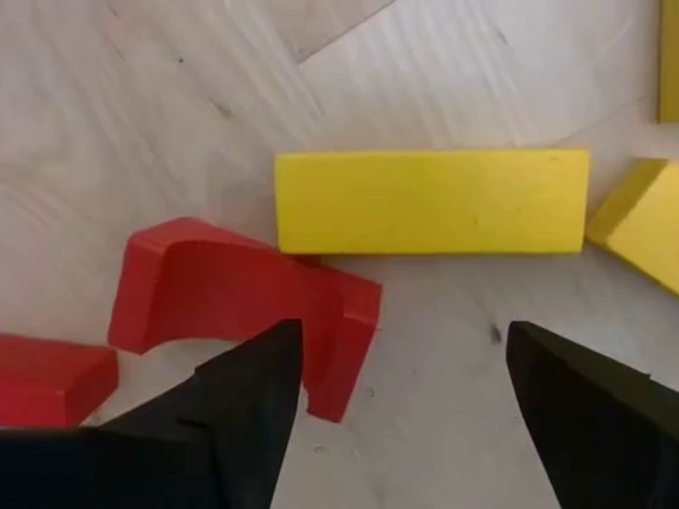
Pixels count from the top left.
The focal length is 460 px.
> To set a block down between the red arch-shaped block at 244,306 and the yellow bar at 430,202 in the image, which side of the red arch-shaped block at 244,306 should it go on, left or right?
right
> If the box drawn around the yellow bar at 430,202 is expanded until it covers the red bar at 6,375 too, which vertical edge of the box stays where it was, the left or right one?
right
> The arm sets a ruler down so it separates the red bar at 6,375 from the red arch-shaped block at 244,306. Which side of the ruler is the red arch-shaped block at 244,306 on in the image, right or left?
right
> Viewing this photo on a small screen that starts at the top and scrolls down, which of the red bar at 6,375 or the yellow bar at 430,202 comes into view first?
the yellow bar
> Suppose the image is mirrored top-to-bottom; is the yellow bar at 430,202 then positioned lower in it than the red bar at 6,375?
yes
